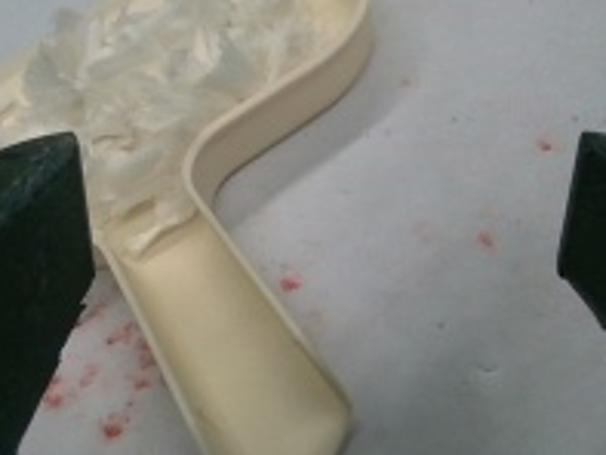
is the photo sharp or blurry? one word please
blurry
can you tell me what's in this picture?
a cream scoop-shaped tray holding a pile of pale, see-through flakes sits on a light grey surface with red marks, between two dark gripper jaws.
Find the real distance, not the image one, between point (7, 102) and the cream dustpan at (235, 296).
~0.115 m
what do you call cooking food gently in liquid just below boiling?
simmering
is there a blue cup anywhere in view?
no, there's no blue cup in view.
